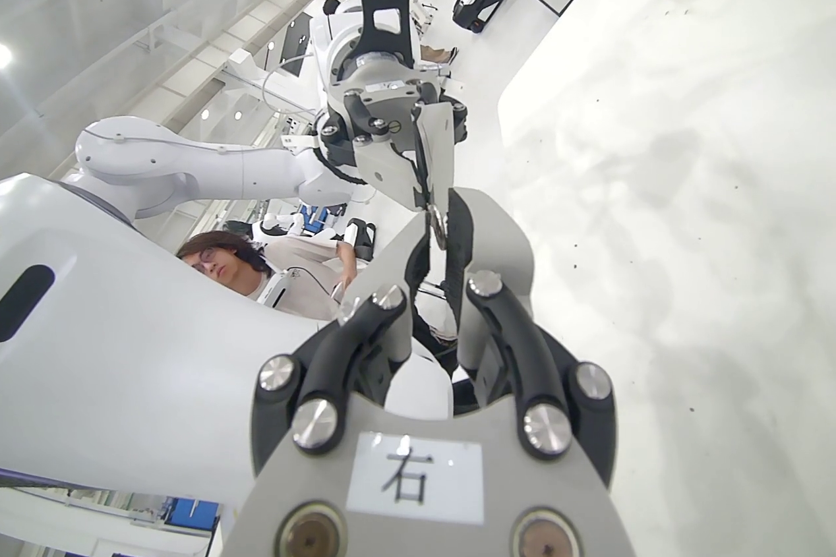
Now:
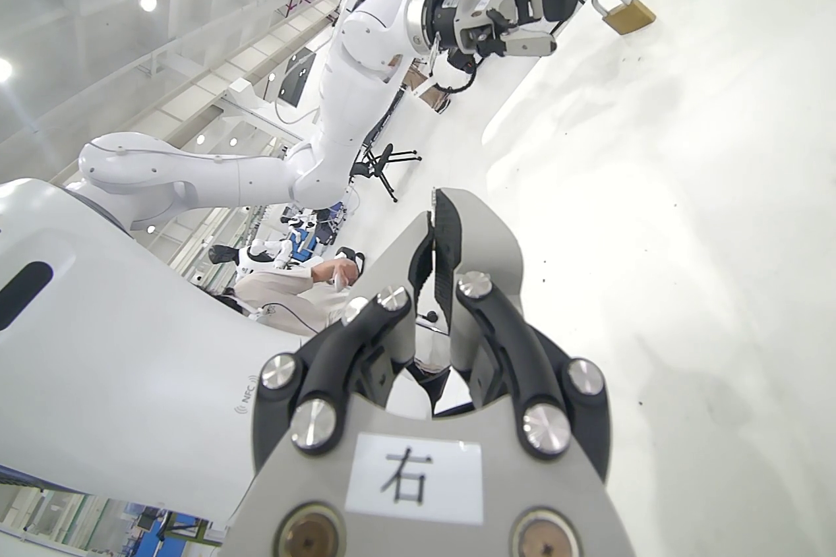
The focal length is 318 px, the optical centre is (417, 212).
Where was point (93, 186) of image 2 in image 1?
[93, 177]
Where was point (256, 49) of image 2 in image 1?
[253, 17]
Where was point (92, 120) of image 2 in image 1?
[95, 102]
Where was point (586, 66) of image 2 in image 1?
[619, 22]
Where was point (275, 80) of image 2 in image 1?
[274, 48]
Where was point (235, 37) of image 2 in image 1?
[231, 5]
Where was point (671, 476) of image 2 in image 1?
[724, 493]
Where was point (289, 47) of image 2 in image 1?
[287, 12]
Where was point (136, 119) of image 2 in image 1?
[139, 97]
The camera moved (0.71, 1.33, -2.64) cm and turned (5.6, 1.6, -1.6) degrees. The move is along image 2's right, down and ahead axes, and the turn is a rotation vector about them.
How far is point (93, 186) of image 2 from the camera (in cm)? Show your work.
Match in image 1: (93, 177)
Lens distortion: too large to triangulate
Estimated depth ~ 38.0 cm
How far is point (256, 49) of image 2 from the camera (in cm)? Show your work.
Match in image 1: (253, 17)
Lens distortion: too large to triangulate
Estimated depth ~ 494.5 cm
